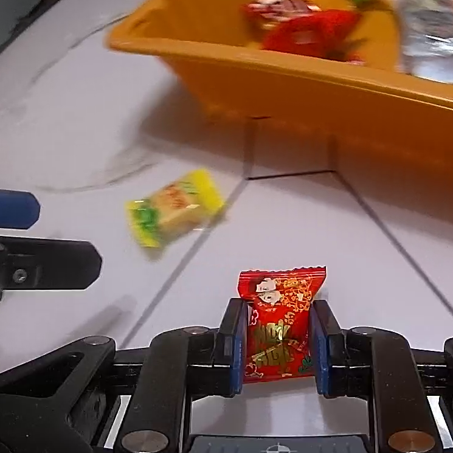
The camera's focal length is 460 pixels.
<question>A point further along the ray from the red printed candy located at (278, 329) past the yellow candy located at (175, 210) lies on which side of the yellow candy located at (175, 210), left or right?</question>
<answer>left</answer>
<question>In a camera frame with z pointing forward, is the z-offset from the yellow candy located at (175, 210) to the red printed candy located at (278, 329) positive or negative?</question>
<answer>negative</answer>
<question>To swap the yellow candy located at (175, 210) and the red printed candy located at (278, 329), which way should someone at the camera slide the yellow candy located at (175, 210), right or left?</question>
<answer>right</answer>
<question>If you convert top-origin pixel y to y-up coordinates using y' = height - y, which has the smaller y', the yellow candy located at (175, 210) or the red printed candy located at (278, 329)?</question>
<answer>the red printed candy</answer>
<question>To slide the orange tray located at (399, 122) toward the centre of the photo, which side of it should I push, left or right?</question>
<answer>right</answer>
